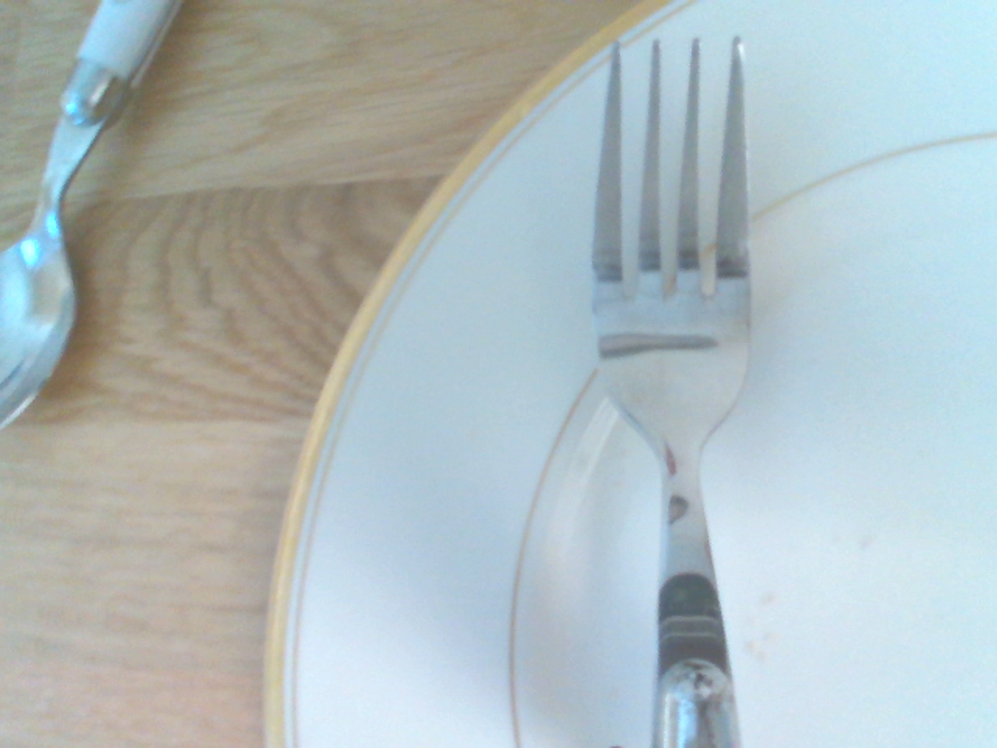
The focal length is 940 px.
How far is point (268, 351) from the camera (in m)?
0.20
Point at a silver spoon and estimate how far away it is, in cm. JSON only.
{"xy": [126, 31], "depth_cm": 20.6}
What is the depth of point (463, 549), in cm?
16.6
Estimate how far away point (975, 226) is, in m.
0.16
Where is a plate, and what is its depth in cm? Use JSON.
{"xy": [465, 572], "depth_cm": 16.6}
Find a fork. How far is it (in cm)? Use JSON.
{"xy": [656, 370], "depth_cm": 15.0}
